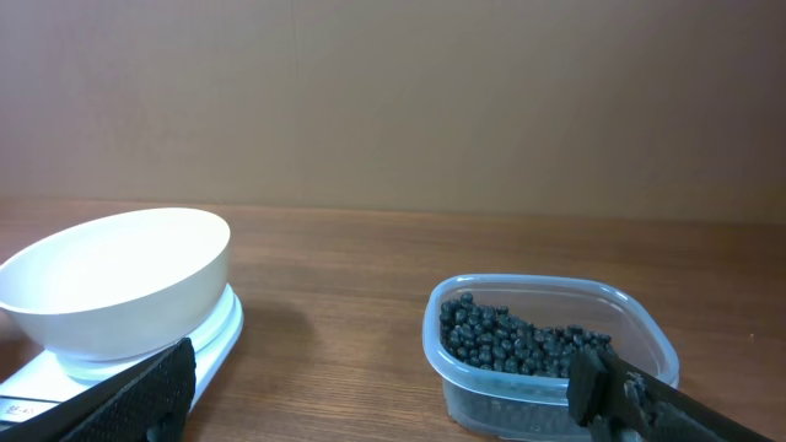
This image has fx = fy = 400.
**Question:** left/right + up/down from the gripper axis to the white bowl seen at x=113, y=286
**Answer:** 25.9 centimeters left; 13.9 centimeters down

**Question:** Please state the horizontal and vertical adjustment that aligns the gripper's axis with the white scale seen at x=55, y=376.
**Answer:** 26.0 centimeters left; 16.6 centimeters down

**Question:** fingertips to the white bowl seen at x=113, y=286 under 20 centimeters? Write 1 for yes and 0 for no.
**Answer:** 0

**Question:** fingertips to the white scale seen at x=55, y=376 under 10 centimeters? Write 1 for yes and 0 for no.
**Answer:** 0

